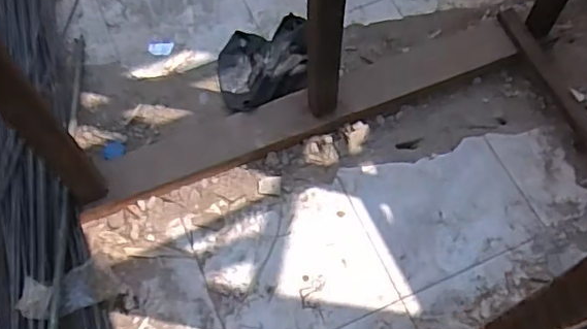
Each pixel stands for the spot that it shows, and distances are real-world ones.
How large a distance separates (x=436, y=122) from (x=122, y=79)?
2.916 ft

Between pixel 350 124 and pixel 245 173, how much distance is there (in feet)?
1.014

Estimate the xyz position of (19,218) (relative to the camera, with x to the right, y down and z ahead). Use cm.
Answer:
(-63.1, 12.3, 134.8)

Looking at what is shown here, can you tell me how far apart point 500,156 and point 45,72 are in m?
1.237

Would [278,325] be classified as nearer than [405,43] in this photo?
Yes

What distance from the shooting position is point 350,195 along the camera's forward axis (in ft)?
4.949

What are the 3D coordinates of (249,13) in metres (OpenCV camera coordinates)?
(-0.132, -0.447, 1.747)

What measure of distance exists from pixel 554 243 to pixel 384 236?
1.355 ft

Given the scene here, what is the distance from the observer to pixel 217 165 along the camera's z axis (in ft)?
5.001

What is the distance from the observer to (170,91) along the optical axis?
165.1 centimetres

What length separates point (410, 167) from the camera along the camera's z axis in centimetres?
154.1

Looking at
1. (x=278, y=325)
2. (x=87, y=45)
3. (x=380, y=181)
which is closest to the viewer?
(x=278, y=325)

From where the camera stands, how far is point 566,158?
154.6 cm

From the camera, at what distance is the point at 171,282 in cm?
141.6

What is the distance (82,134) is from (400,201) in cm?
85.0

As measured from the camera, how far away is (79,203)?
1.428 metres

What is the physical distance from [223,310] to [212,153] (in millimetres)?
408

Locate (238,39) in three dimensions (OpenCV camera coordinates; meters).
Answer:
(-0.158, -0.361, 1.703)

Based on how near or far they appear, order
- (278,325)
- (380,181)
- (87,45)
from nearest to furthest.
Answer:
(278,325), (380,181), (87,45)

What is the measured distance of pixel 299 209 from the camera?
1487 mm

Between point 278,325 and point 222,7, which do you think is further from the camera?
point 222,7

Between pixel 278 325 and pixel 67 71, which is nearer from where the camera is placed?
pixel 278 325

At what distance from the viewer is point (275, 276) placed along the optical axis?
1.416m
